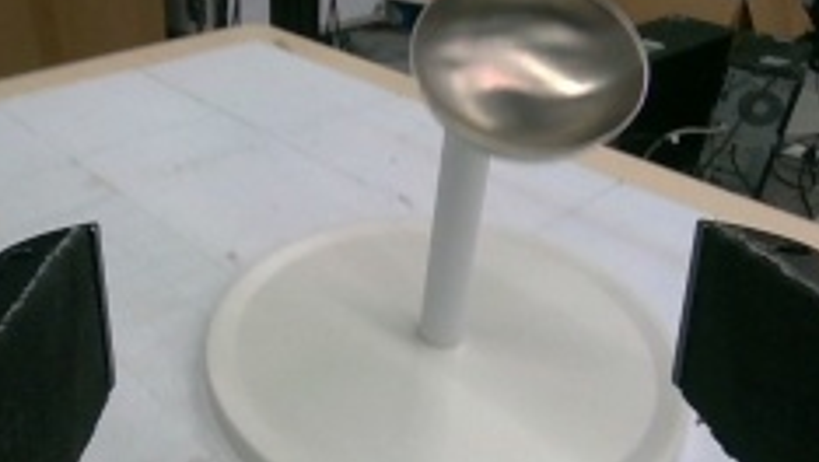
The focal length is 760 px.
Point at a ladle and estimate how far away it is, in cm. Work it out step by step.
Location: (530, 54)
Endpoints: (413, 38), (596, 141)
Apparent size = sqrt((596 - 413)**2 + (141 - 38)**2) = 210 px
Actual size ~ 6.3 cm
Depth = focal length * actual size / apparent size = 760 * 6.3 / 210 = 22.8 cm
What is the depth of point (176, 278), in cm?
39.7
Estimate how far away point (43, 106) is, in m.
0.60
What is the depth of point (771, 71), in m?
1.59
